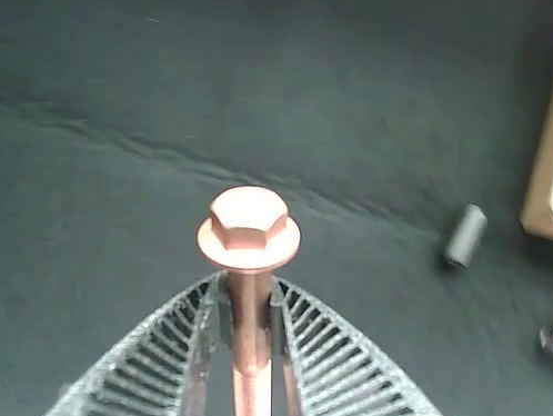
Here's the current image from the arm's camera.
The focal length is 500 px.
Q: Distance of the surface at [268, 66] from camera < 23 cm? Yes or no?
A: No
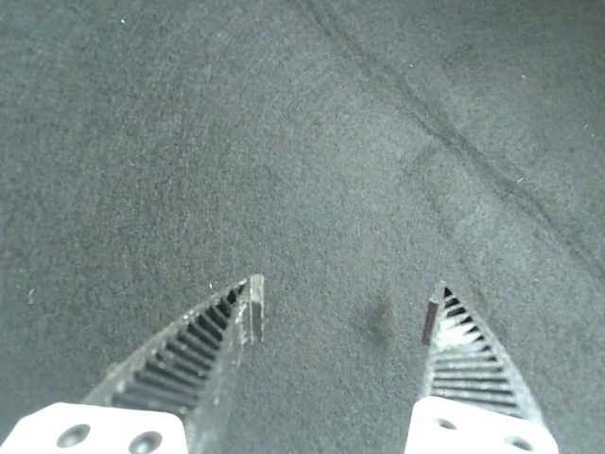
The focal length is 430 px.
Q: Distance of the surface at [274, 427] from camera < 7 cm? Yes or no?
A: No
